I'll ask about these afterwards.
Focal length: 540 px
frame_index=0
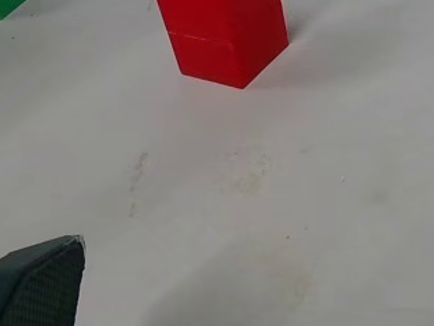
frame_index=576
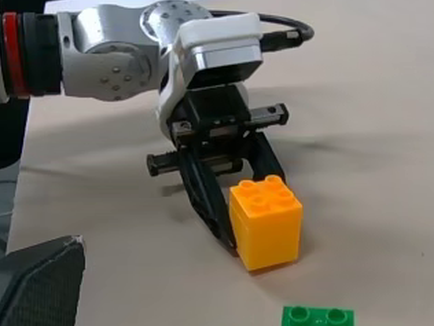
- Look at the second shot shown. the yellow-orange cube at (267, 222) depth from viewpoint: 11.2 inches
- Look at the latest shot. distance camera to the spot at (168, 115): 14.0 inches
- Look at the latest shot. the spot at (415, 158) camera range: 14.9 inches
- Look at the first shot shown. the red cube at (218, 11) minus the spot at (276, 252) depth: 1.7 inches
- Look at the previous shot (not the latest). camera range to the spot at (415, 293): 4.4 inches
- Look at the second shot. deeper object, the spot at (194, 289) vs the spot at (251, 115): the spot at (251, 115)
